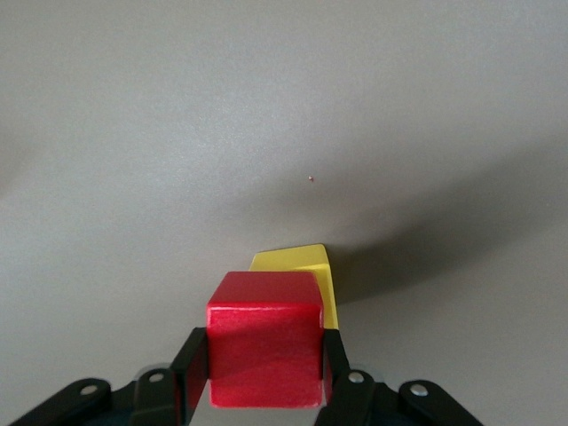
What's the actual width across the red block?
2.0 inches

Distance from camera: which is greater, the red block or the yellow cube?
the yellow cube

